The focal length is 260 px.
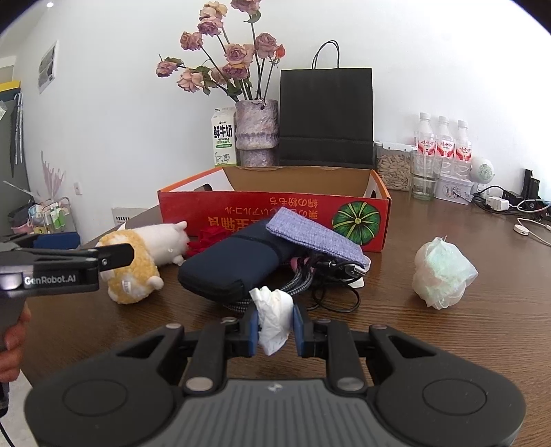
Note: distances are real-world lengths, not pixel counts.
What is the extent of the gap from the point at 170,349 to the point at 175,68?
0.84 meters

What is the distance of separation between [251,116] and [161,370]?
2.365 ft

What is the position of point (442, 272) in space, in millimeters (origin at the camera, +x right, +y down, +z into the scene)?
(145, 21, 189)

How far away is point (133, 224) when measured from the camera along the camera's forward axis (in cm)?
46.1

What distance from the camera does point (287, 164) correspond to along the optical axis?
694mm

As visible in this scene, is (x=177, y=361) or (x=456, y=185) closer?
(x=177, y=361)

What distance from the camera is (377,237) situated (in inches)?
12.07

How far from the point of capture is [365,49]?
559 mm

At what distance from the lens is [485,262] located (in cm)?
27.6

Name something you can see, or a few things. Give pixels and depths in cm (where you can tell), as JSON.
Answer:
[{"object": "plush toy", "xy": [138, 261]}, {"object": "grey-purple pouch", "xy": [313, 237], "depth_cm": 24.2}, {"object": "crumpled white tissue", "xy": [274, 320], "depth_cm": 13.1}, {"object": "bagged wad", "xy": [443, 272], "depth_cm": 18.9}, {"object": "navy pouch", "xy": [231, 265], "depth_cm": 21.0}]

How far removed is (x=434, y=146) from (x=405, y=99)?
0.550ft

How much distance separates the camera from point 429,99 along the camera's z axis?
1.851 ft

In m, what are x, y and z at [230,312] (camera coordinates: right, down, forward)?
(-0.041, 0.058, 0.226)

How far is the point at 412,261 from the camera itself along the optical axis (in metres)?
0.29

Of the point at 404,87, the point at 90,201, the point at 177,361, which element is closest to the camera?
the point at 177,361

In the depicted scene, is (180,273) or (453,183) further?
(453,183)

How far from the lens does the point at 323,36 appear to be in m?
0.58

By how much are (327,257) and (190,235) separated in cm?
23.5
